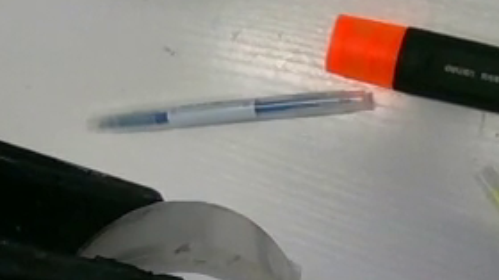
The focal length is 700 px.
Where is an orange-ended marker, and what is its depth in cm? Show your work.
Location: (409, 59)
Edge pixels: (447, 100), (461, 39)
Size in the image = sqrt((461 - 447)**2 + (100 - 39)**2) = 63 px
Physical size ~ 2.5 cm
Depth = focal length * physical size / size in the image = 700 * 2.5 / 63 = 27.8 cm
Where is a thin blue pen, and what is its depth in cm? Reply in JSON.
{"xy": [310, 104], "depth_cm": 32.2}
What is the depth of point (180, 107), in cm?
34.8
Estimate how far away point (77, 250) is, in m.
0.142
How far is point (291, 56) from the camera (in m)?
0.327
